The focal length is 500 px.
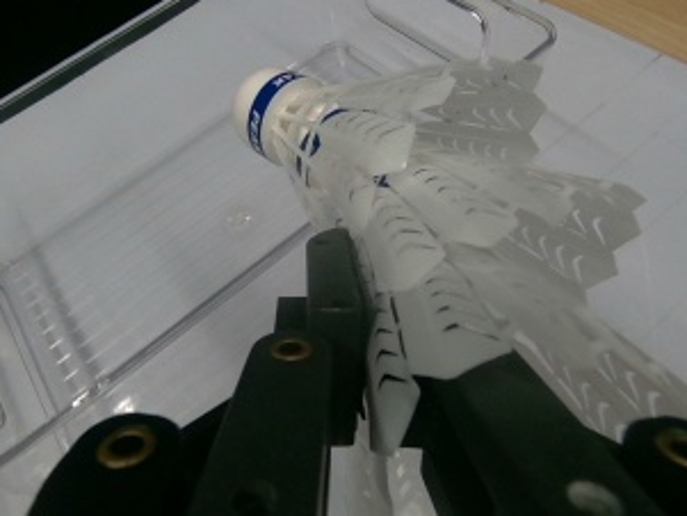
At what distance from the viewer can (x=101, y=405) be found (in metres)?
0.220

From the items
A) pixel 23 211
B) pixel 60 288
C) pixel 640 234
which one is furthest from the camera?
pixel 23 211

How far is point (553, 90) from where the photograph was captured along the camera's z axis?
27.9 cm

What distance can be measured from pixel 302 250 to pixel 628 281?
146 millimetres

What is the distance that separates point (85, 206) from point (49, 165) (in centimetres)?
5.2

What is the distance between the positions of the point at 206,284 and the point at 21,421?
107mm

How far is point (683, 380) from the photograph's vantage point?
7.69 inches

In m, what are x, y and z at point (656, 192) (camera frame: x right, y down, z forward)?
(0.145, -0.030, 0.238)

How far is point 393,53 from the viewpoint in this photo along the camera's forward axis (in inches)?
12.26

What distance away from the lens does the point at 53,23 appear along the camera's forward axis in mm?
378

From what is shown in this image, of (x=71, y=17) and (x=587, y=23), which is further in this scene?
(x=71, y=17)

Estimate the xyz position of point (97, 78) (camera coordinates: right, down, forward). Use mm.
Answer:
(-175, -127, 342)

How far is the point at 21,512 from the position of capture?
20.2 centimetres

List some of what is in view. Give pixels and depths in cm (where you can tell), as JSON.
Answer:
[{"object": "bin", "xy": [62, 250], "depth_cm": 26.9}, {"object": "shuttlecock", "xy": [427, 202]}]

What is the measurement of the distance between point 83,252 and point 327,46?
0.198 meters

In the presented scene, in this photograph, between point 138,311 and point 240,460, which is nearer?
point 240,460

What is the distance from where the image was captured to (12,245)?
0.278m

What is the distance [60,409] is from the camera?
0.732 feet
